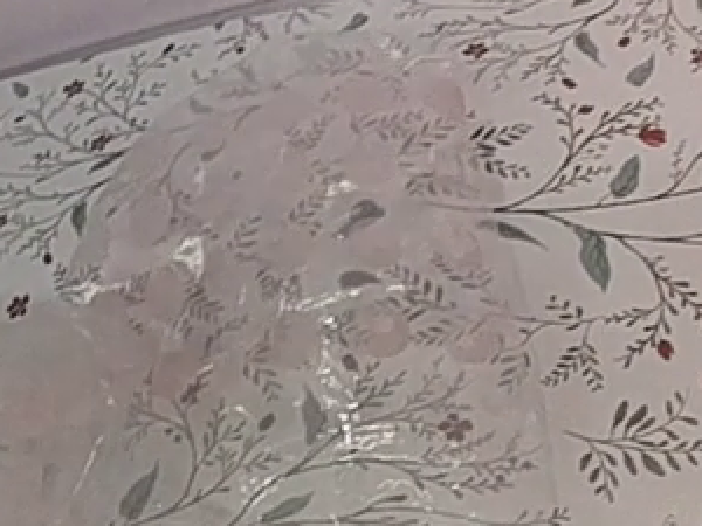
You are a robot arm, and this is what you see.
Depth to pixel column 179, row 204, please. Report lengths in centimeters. 48.0 centimeters.
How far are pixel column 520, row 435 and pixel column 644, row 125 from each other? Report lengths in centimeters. 19.7 centimeters.
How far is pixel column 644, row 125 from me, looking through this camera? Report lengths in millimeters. 434 millimeters.
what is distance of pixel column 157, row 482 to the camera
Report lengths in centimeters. 37.9 centimeters.
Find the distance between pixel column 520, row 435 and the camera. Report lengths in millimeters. 354 millimeters.
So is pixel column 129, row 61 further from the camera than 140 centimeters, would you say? No.
